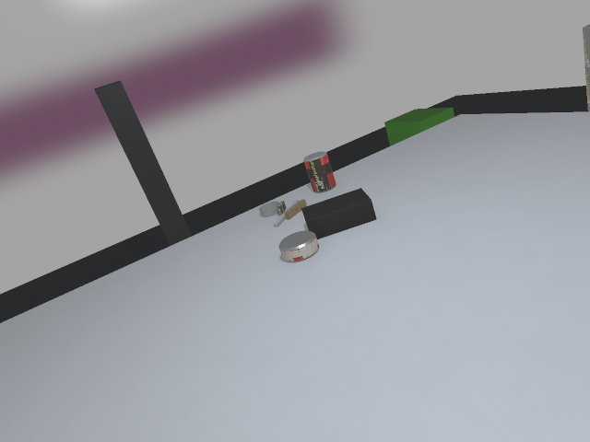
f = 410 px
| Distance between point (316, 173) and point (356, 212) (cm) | 32 |
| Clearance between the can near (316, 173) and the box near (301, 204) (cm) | 9 |
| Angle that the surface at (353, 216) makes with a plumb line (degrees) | 0 |
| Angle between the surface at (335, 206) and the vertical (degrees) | 88 |
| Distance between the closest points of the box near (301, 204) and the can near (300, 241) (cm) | 19 |
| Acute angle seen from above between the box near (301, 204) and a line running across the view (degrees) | 51 |
